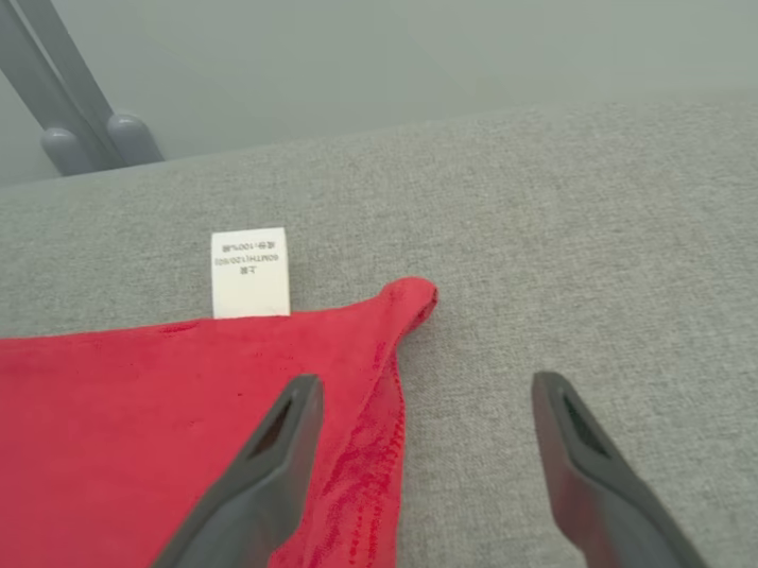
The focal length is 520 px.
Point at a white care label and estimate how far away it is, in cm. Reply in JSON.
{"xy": [250, 259], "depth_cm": 18.4}
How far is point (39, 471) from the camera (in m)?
0.158
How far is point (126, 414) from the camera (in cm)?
16.7
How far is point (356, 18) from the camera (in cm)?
48.4
